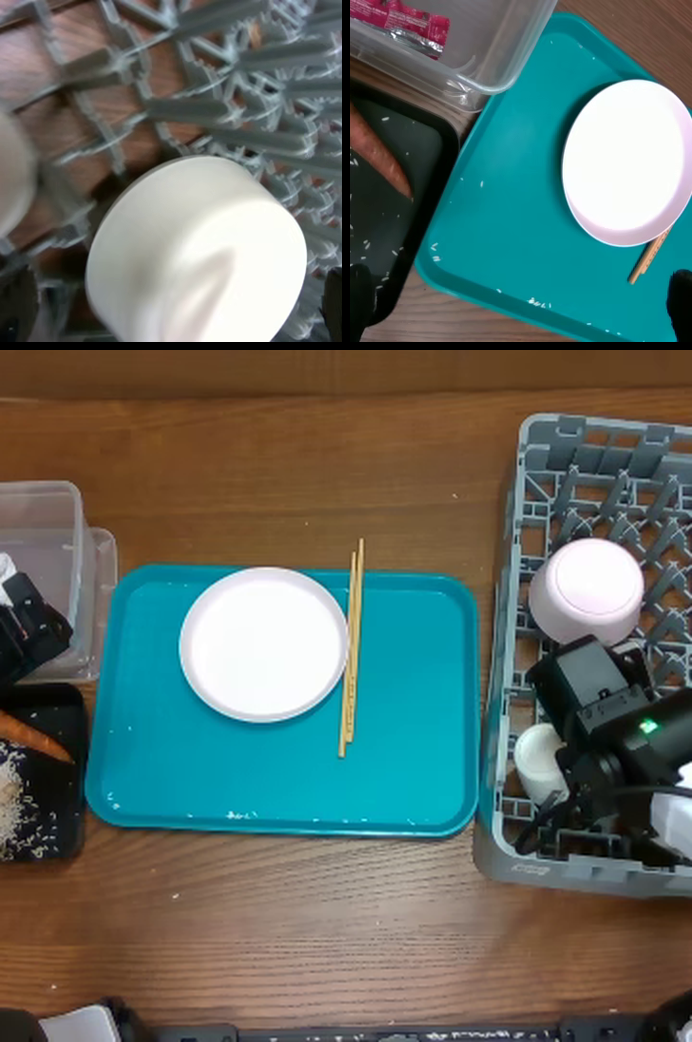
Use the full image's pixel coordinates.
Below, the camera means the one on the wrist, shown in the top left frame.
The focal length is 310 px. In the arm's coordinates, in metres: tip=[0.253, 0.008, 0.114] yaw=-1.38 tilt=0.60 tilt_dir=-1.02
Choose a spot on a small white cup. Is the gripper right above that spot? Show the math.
Small white cup: pixel (196, 251)
Where the gripper would land: (79, 191)
Error right in the image ≈ 0.029 m
Error up in the image ≈ -0.011 m
Image right, in the arm's axes = (cos(yaw), sin(yaw)) = (cos(-1.38), sin(-1.38)) = (0.190, -0.982)
Image up, in the arm's axes = (-sin(yaw), cos(yaw)) = (0.982, 0.190)
Move = error right × image right + error up × image up = 0.029 × (0.190, -0.982) + (-0.011) × (0.982, 0.190) = (-0.005, -0.031) m
Target = tip + move = (0.253, 0.008) + (-0.005, -0.031) = (0.248, -0.023) m
Distance to move = √((-0.005)² + (-0.031)²) = 0.031 m
Lined up (within 0.02 m)? 0.031 ≥ 0.02, so no
